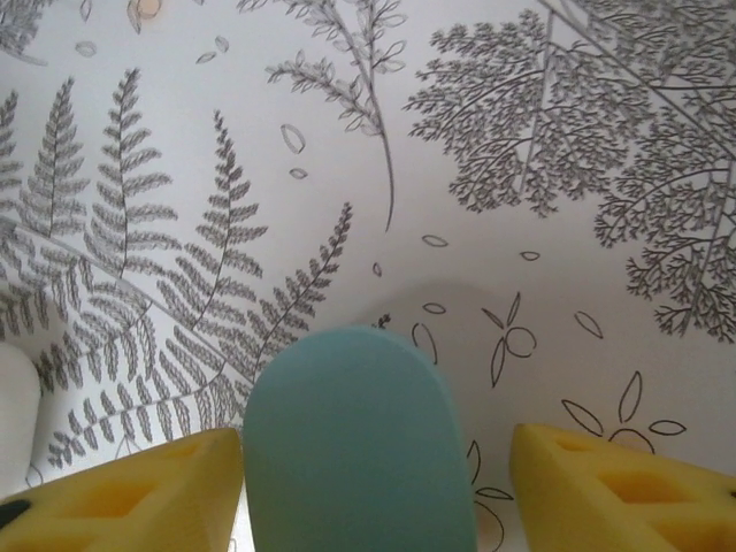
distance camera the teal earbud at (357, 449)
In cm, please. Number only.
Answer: 7.8
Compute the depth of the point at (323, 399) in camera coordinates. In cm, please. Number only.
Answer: 8.0
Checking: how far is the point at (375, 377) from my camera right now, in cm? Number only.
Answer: 7.9
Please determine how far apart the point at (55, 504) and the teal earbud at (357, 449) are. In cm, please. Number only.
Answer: 4.5
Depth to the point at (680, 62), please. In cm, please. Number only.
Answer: 10.0
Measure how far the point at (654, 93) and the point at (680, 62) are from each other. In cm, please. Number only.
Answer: 0.9
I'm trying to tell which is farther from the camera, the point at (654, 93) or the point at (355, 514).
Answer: point at (654, 93)
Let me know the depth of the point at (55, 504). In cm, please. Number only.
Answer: 6.3
